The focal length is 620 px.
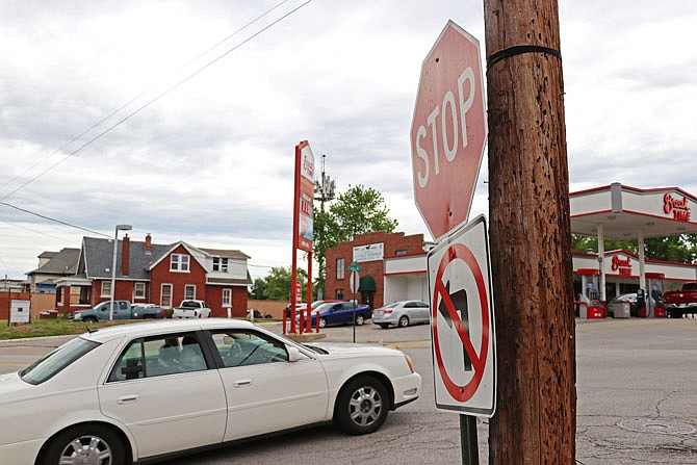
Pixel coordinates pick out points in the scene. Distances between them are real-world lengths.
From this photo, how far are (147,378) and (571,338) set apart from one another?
5150 millimetres

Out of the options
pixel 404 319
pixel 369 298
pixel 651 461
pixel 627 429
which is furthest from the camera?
pixel 369 298

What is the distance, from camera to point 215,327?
23.2 feet

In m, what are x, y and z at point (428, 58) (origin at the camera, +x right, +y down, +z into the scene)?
(0.36, -0.78, 2.80)

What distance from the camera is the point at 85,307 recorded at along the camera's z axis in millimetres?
54375

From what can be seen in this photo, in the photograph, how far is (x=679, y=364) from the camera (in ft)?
45.1

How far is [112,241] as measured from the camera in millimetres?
57625

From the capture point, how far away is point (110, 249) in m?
57.1

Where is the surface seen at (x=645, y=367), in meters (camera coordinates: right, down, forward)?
(6.37, 2.90, 13.35)

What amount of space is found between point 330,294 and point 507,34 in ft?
172

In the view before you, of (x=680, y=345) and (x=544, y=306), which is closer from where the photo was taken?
(x=544, y=306)

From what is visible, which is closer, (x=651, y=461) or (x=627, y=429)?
(x=651, y=461)

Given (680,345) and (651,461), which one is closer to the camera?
(651,461)

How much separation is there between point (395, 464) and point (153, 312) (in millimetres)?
44266

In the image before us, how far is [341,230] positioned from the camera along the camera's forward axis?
75.4 meters

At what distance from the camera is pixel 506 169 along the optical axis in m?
2.39

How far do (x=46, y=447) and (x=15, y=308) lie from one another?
122ft

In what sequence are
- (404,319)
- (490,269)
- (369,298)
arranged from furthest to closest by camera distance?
(369,298), (404,319), (490,269)

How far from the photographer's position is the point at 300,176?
23281 mm

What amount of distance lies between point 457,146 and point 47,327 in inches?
1386

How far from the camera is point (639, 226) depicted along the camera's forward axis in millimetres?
33719

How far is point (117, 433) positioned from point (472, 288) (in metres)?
5.05

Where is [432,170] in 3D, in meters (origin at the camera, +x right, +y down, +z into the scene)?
(0.37, -0.27, 2.72)
